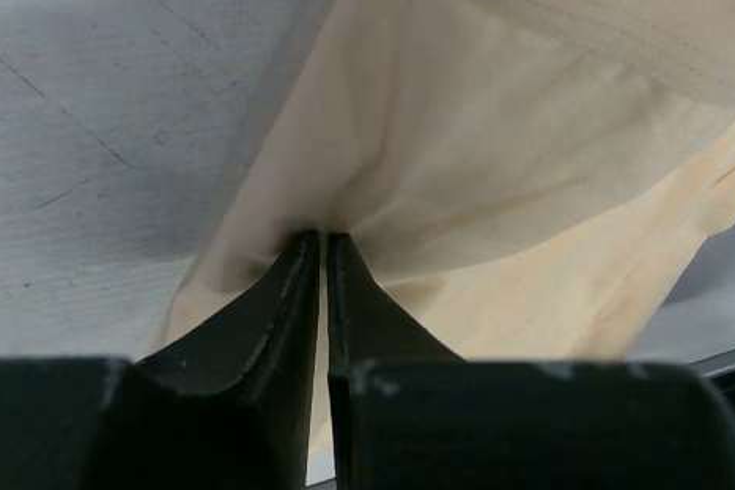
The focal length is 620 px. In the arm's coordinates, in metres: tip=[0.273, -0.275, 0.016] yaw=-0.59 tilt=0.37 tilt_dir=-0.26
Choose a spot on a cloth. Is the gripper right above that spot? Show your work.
Cloth: pixel (578, 49)
Going straight down, the gripper lands at: (324, 236)
Error right in the image: about 0.055 m
Error up in the image: about 0.044 m
Image right, in the arm's axes = (cos(yaw), sin(yaw)) = (cos(-0.59), sin(-0.59)) = (0.831, -0.556)
Image up, in the arm's axes = (-sin(yaw), cos(yaw)) = (0.556, 0.831)
Move = error right * image right + error up * image up = 0.055 * (0.831, -0.556) + 0.044 * (0.556, 0.831) = (0.070, 0.006) m
New position = tip + move = (0.273, -0.275) + (0.070, 0.006) = (0.343, -0.269) m
Length of the move = sqrt(0.070^2 + 0.006^2) = 0.070 m
Lined up (within 0.02 m)? 0.070 >= 0.02, so no
